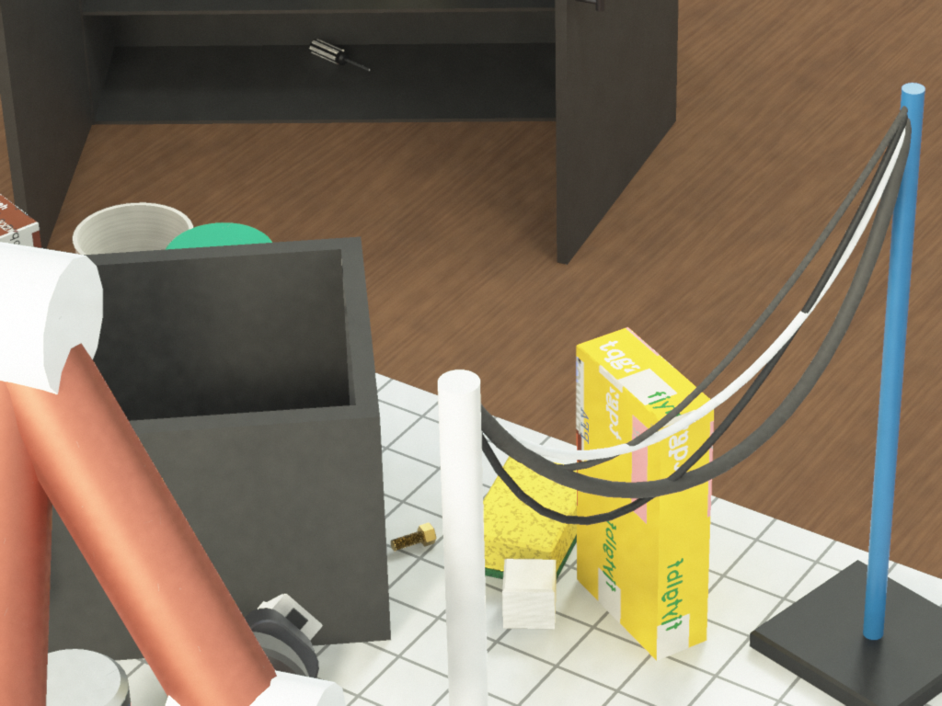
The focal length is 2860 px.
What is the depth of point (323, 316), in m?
1.855
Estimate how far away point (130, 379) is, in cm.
186.9
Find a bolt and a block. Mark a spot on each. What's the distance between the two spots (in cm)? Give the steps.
Bolt: at (412, 539), depth ≈ 184.0 cm
Block: at (529, 594), depth ≈ 175.9 cm
Gap in the image plane ≈ 7.9 cm
Depth gap = 184.0 - 175.9 = 8.1 cm
Total distance = sqrt(gap in the image plane^2 + depth gap^2) = sqrt(7.9^2 + 8.1^2) = 11.3 cm
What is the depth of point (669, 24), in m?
3.640
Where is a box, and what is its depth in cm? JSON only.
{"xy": [668, 531], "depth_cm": 169.5}
